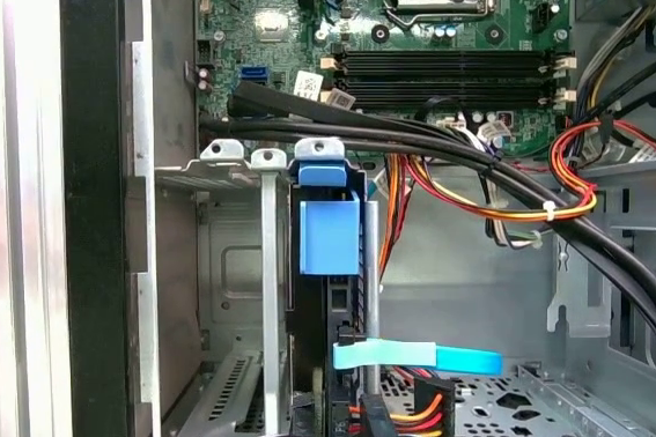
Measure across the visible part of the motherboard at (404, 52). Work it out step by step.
Physical size ≈ 24.1 cm
Endpoints: (197, 52), (567, 52)
Size in the image = 567 - 197 = 370 px
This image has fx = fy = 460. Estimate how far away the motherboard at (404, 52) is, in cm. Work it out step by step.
Distance from the camera = focal length · physical size / size in the image = 460 · 24.1 / 370 = 30.0 cm
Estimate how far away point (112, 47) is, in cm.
14.3
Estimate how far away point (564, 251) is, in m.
0.261
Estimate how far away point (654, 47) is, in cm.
30.6
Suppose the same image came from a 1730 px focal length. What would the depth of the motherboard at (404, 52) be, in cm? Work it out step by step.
Distance from the camera = focal length · physical size / size in the image = 1730 · 24.1 / 370 = 112.7 cm
